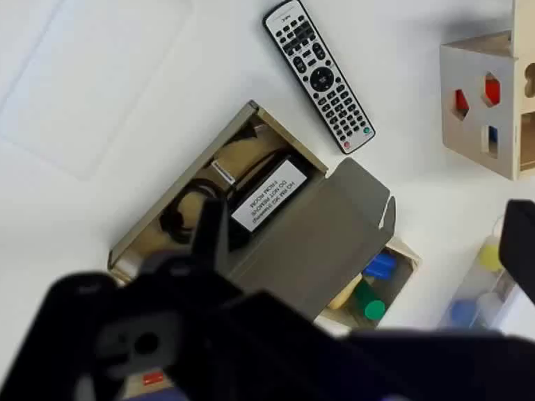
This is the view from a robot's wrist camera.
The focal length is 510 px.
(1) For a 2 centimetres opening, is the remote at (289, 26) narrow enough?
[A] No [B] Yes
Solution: A
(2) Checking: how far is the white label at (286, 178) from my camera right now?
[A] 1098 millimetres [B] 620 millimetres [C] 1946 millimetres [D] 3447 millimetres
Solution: B
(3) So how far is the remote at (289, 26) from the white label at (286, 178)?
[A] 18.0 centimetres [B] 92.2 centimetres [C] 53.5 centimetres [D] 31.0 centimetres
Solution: A
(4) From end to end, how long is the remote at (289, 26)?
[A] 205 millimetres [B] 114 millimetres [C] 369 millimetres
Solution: A
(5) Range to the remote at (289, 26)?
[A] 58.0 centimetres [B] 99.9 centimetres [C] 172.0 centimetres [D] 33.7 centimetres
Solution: A
